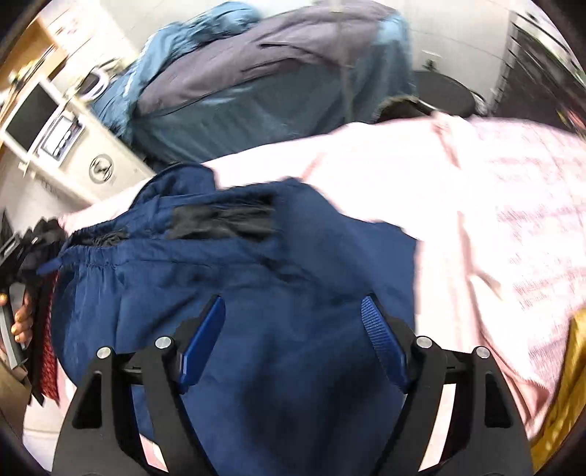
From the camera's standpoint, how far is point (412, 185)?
23.7 centimetres

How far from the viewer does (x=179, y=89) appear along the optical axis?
2.216 feet

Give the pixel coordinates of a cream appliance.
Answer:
(55, 121)

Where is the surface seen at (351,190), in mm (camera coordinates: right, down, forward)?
(72, -63, 261)

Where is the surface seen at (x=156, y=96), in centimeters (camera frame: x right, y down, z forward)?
(-63.6, -69.0, 76.0)

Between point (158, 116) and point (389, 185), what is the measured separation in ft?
3.623

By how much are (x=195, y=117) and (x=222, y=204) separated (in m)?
0.831

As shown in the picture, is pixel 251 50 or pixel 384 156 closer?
pixel 384 156

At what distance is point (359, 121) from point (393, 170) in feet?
1.714

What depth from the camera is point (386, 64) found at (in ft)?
1.499

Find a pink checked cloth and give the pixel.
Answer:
(513, 220)

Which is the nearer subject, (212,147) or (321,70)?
(321,70)

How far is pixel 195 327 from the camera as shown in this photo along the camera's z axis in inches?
3.25

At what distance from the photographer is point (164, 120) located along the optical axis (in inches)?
33.57

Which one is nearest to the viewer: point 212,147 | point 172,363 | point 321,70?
point 172,363

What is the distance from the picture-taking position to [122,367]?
0.188ft

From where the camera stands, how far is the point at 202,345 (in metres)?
0.080

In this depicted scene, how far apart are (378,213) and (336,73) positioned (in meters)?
0.473

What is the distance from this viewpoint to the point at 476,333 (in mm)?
150
